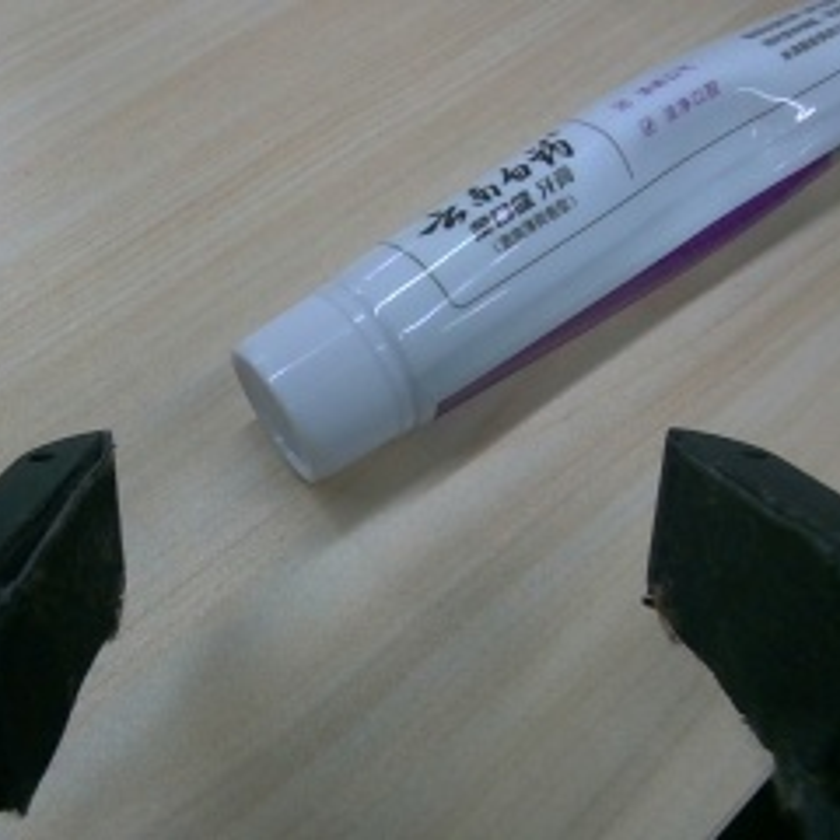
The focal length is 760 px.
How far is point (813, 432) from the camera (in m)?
0.137
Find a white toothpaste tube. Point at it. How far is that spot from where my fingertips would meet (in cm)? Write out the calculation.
Where the fingertips would meet: at (393, 470), depth ≈ 11.4 cm
White toothpaste tube: at (698, 148), depth ≈ 13.7 cm
Ahead = object depth - fingertip depth = 13.7 - 11.4 = 2.3 cm
Right of the fingertips ≈ 5.8 cm
Down from the fingertips ≈ -5.7 cm
Total distance = sqrt(ahead^2 + right^2 + down^2) = sqrt(2.3^2 + 5.8^2 + (-5.7)^2) = 8.5 cm
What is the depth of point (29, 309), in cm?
15.6
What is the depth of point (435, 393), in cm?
12.5
